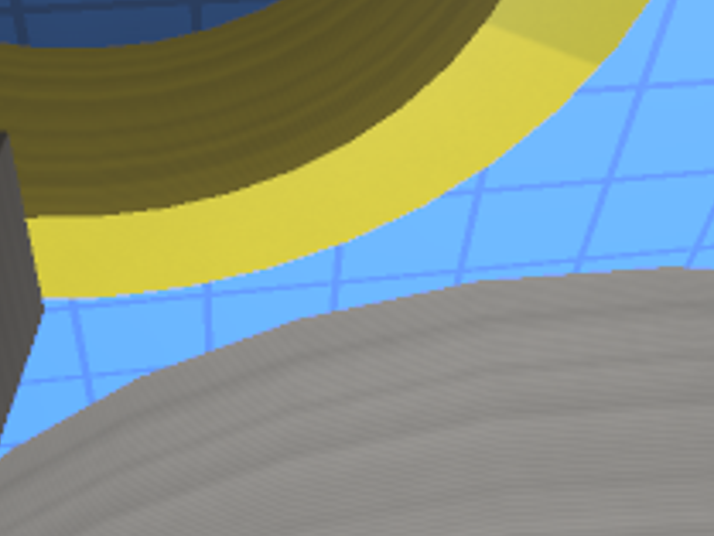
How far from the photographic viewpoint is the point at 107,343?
7.01 inches

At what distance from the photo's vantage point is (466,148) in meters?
0.116

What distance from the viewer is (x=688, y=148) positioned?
0.533 feet

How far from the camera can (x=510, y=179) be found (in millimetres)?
161

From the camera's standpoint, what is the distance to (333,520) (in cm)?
3.4
